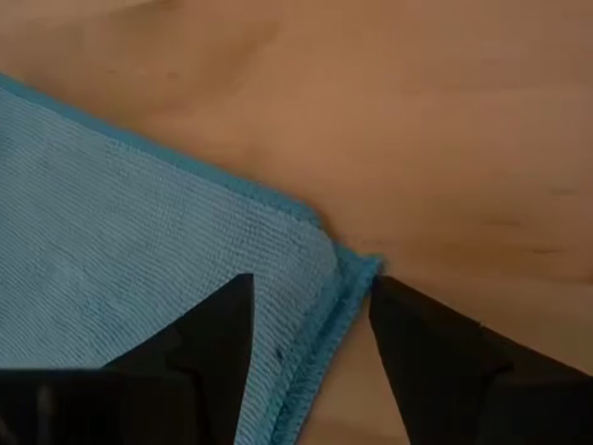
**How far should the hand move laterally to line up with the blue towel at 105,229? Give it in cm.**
left: 7.7cm

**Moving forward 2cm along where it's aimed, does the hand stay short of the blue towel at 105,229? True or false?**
true

